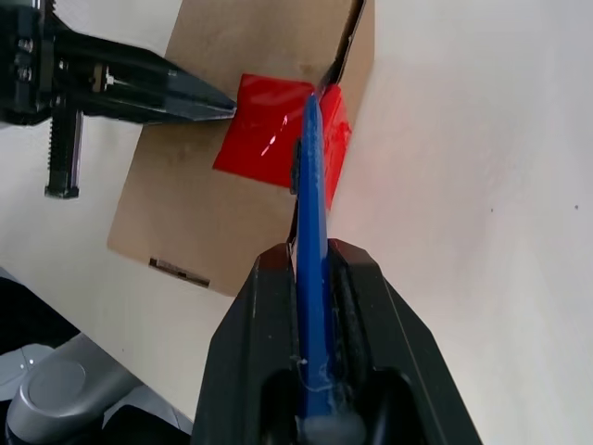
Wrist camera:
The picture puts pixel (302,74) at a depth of 15.3 centimeters.
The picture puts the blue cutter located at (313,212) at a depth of 8.4 centimeters.
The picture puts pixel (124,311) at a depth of 25.3 centimeters.
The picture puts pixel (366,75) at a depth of 20.1 centimeters.
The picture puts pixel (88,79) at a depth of 15.3 centimeters.
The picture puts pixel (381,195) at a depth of 20.7 centimeters.
